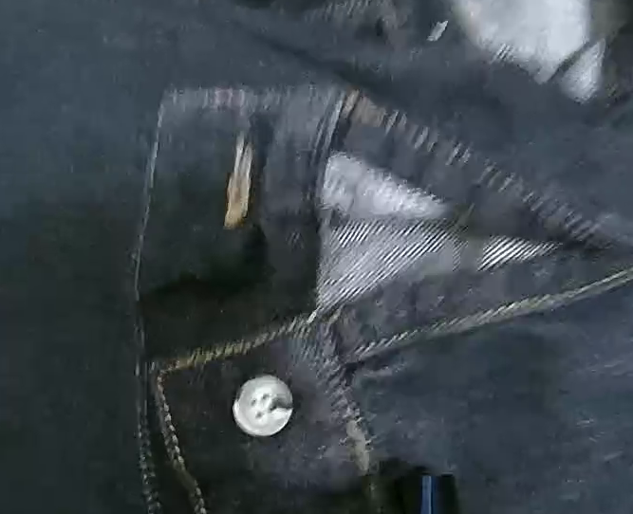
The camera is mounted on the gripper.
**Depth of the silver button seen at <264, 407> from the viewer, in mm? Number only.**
133

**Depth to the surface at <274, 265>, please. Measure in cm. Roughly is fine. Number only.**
14

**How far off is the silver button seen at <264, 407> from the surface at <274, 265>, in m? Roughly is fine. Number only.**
0.03

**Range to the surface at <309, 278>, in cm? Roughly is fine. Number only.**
14

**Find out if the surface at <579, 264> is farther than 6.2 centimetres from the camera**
Yes

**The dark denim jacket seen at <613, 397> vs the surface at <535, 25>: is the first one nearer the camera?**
Yes

